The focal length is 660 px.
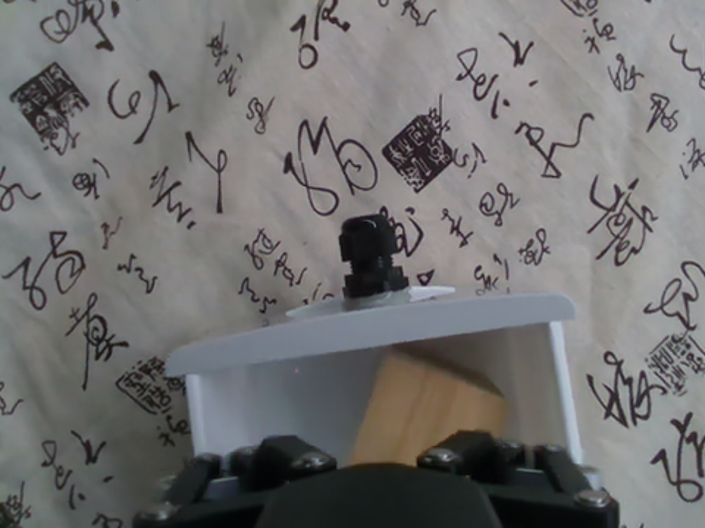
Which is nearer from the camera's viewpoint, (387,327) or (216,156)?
(387,327)

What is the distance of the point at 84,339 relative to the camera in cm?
35.1

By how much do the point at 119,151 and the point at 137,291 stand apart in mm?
72

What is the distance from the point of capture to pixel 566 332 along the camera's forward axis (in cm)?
34.6

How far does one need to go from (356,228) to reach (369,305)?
0.107 feet

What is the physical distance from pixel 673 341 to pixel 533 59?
0.543 ft

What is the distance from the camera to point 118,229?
0.349 metres

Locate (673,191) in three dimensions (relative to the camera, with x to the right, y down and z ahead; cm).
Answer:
(16.8, -3.8, 34.0)

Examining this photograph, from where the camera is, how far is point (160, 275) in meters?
0.349

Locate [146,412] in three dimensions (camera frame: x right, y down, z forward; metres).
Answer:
(-0.107, 0.078, 0.353)

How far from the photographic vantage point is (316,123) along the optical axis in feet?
1.135

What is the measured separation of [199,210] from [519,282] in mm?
171

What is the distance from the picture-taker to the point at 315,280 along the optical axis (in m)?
0.351

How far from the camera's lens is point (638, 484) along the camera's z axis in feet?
1.142

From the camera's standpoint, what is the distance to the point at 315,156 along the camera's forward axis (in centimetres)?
34.7

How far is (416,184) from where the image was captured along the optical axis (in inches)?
13.61

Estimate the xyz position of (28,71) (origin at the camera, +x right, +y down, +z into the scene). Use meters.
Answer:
(-0.165, -0.099, 0.349)

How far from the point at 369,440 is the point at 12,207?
220mm

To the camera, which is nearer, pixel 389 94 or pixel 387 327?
pixel 387 327

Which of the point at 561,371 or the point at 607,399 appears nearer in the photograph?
the point at 561,371

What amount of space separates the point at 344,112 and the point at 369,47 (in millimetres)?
35
